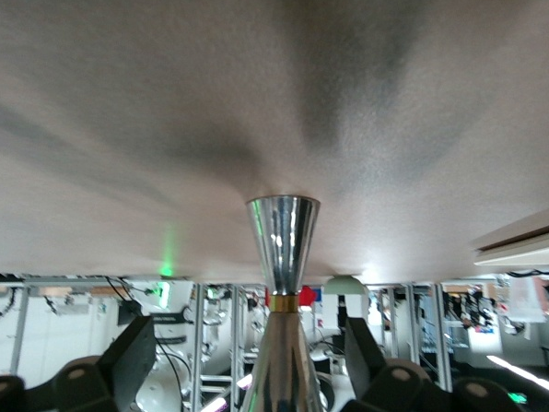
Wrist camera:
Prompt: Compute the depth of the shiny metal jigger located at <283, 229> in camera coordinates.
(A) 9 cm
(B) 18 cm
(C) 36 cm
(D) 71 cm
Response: (B)

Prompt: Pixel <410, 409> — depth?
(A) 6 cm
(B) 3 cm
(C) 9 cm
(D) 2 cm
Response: (C)

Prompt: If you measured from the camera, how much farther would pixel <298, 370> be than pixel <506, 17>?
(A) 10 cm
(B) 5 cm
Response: (A)

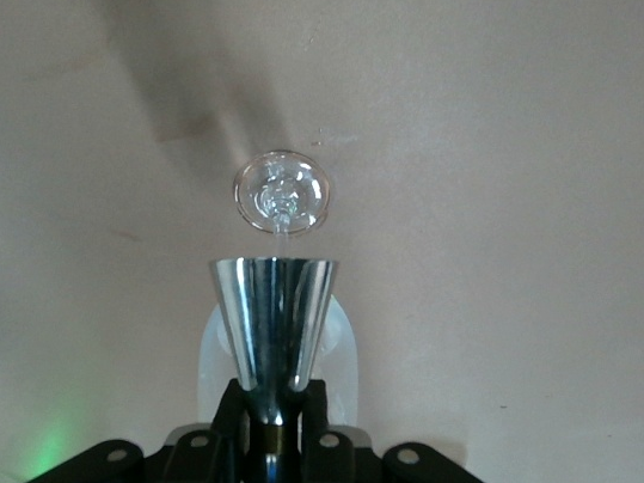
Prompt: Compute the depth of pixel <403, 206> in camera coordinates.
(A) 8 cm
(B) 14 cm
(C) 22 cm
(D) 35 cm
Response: (D)

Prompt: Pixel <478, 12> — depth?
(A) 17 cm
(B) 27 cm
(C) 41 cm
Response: (B)

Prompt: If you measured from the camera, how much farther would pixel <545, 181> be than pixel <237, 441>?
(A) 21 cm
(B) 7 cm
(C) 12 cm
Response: (A)

